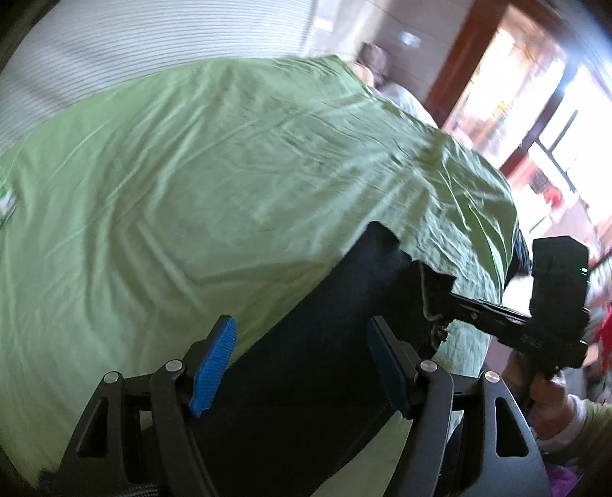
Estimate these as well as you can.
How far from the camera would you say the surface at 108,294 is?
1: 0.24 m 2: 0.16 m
2
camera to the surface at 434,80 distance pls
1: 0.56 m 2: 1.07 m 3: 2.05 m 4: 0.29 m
2
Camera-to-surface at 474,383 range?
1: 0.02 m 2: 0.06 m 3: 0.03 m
2
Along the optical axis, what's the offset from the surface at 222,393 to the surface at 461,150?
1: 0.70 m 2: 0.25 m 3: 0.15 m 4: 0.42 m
2
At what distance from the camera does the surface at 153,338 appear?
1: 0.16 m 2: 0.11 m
1
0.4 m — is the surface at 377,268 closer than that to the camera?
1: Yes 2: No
1
